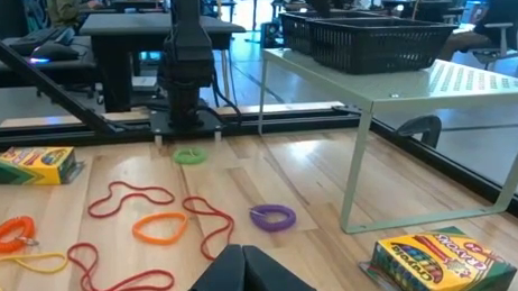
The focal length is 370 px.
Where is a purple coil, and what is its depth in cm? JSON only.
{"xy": [261, 210], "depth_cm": 45.1}
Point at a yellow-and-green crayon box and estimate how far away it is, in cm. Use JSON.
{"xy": [34, 165], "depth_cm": 50.5}
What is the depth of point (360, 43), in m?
0.428
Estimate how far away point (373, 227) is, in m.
0.424
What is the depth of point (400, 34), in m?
0.432
